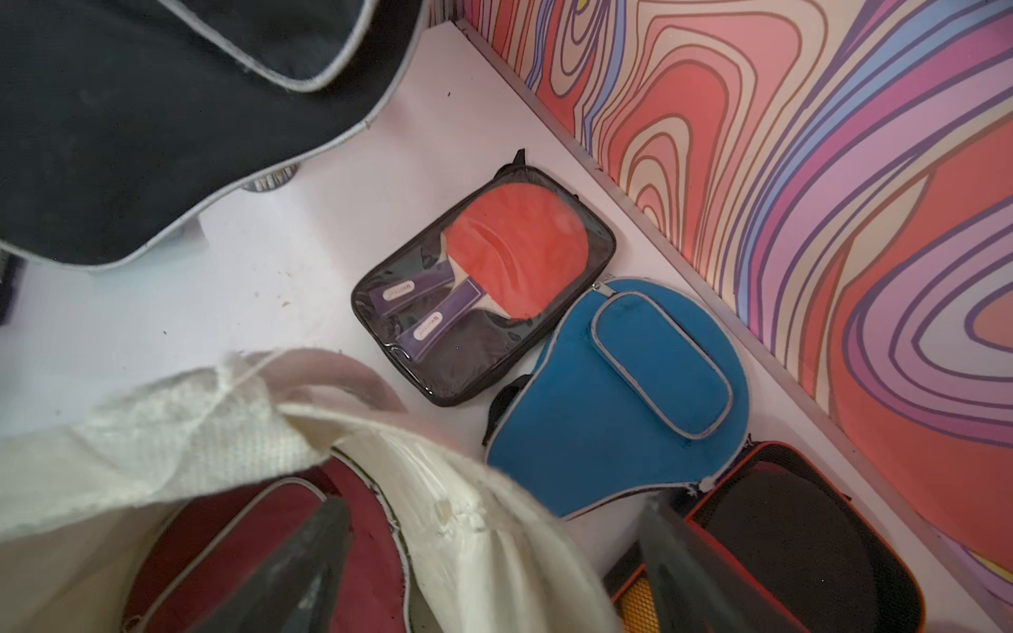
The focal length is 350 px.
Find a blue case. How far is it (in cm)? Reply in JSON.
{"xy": [628, 416], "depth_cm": 34.4}
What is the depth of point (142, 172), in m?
0.182
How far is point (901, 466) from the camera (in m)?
0.370
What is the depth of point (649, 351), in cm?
36.3
